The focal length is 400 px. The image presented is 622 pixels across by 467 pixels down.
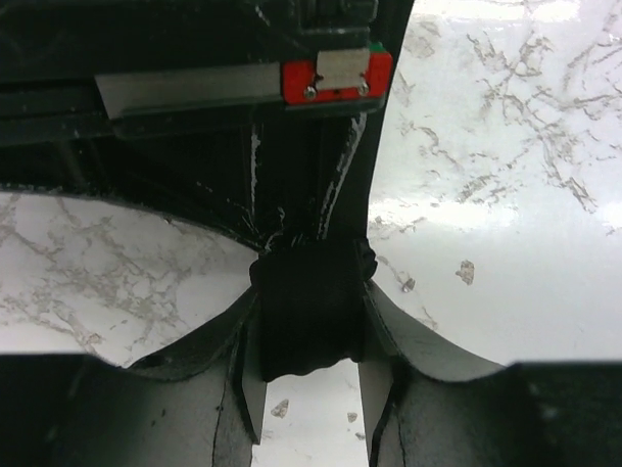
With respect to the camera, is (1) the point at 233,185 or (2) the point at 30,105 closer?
(2) the point at 30,105

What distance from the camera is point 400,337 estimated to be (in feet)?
0.284

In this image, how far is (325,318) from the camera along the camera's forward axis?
127mm

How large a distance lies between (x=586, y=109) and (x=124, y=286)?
0.197 m

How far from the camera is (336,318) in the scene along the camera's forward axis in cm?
12.7

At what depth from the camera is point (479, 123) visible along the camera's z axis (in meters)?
0.150

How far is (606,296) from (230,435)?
17.5cm

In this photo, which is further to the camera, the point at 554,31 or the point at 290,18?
the point at 554,31

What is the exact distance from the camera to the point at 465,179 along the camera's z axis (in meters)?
0.156

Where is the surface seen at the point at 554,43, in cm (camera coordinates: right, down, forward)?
(8.8, -6.9, 14.2)

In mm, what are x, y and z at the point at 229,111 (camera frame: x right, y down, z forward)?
(-14, -21, 70)

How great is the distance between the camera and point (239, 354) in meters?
0.082

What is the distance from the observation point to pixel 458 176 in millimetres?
156

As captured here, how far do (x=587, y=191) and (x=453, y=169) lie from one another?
5.7cm

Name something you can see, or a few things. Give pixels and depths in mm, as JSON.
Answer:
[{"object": "small coil", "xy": [309, 302], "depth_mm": 127}]

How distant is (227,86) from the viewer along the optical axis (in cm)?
6.7

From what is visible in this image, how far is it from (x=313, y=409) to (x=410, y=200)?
0.106 metres

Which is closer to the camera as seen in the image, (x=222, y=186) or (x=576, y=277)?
(x=222, y=186)
